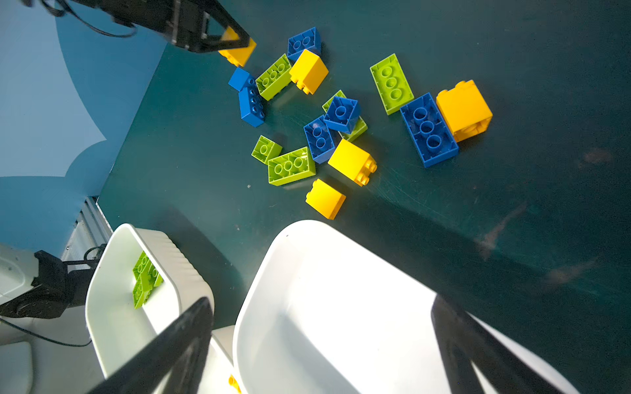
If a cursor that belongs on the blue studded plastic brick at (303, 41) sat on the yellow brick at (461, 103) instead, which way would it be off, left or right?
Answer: right
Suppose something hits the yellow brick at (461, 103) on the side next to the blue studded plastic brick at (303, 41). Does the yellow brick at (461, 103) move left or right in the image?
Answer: right
